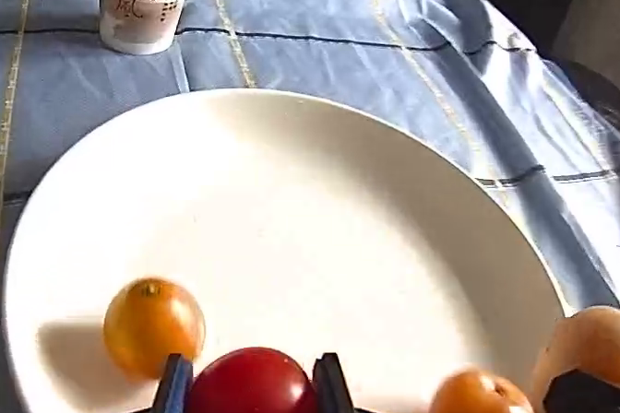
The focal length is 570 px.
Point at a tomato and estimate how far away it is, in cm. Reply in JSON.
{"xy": [153, 322], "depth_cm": 19.0}
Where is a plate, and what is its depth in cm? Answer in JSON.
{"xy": [312, 226], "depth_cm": 28.9}
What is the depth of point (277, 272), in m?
0.265
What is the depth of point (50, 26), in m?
0.368
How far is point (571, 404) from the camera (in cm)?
13.8
